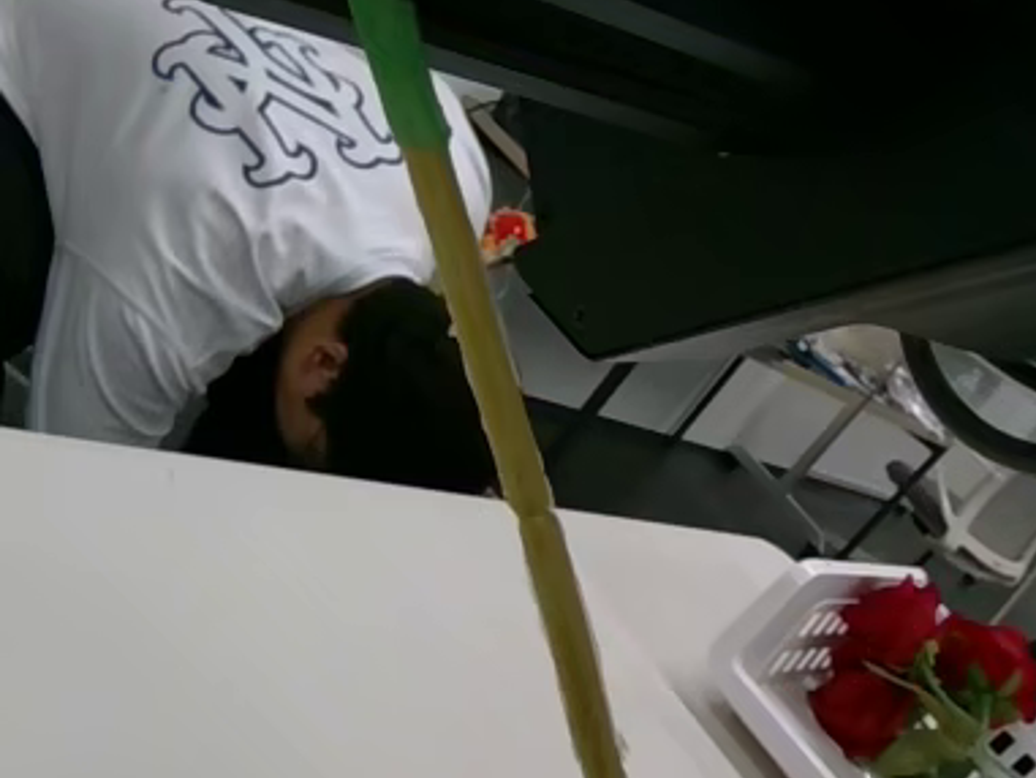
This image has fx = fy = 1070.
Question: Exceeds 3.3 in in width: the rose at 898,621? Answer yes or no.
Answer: No.

